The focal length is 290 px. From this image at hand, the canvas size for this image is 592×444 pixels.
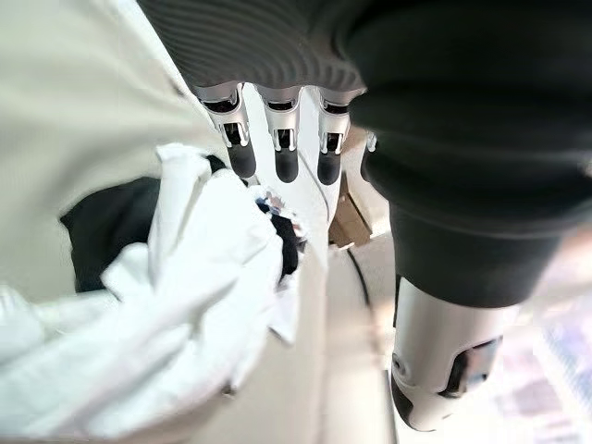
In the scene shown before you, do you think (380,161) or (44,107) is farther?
(44,107)

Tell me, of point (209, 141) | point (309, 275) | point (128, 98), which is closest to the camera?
point (128, 98)

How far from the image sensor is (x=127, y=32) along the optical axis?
42.8 centimetres

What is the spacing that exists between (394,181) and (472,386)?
9.1 centimetres

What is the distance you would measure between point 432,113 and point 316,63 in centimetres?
4.2

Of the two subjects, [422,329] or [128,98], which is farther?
[128,98]

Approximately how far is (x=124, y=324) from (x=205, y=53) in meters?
0.251

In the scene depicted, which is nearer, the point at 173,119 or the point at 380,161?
the point at 380,161

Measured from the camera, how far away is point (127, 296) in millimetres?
270

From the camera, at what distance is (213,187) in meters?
0.308

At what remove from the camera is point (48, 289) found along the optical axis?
252 mm

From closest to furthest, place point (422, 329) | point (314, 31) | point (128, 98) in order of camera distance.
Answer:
point (314, 31)
point (422, 329)
point (128, 98)

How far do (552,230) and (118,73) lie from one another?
492 mm

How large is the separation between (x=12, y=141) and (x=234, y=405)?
0.369 metres

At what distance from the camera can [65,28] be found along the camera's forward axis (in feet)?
1.089

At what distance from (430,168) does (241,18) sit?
0.054 metres

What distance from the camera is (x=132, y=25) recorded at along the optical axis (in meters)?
0.445

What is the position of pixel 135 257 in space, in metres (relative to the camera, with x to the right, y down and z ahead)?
(-0.176, 0.019, 0.299)

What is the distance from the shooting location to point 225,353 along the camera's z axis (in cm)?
28.1

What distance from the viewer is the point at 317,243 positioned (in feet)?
2.630

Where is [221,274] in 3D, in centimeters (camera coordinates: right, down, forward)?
(-8.5, 3.6, 29.3)

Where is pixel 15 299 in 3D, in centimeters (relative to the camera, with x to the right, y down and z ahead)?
(-24.1, 5.0, 23.6)

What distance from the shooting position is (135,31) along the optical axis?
0.446m
